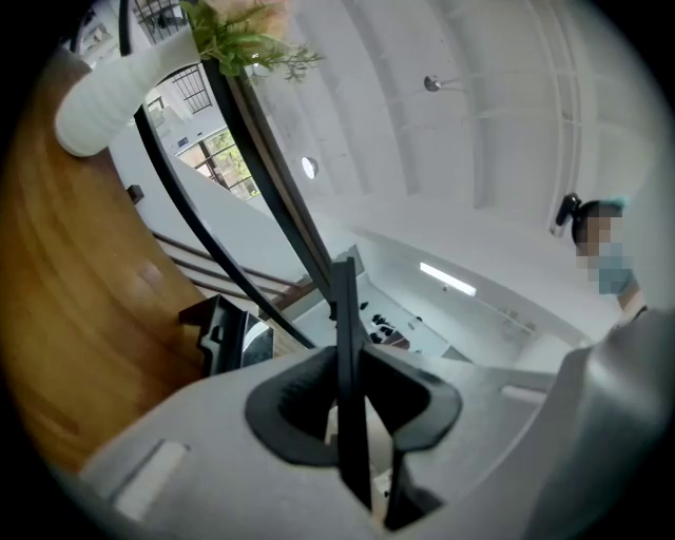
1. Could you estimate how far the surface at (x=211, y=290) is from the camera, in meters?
1.5 m.
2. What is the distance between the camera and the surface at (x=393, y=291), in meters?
4.3 m.
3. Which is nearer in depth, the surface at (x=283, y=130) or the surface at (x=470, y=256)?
The surface at (x=470, y=256).
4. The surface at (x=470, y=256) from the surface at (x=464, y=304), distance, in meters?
2.4 m.
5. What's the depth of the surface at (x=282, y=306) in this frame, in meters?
2.2 m.
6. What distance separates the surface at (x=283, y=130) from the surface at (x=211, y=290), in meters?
5.6 m.
